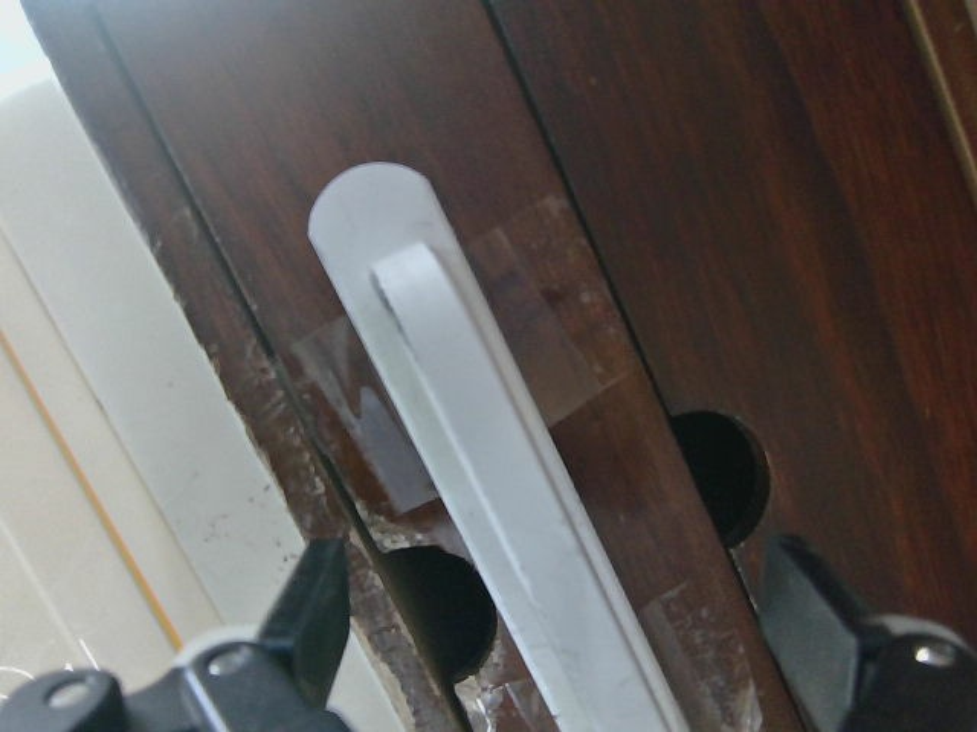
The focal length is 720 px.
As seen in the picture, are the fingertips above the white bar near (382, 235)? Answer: No
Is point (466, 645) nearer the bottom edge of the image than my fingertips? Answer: Yes
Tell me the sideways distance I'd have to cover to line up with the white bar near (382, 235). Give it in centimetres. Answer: Left: 3.8 cm
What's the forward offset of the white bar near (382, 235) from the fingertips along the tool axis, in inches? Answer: About 0.6 in
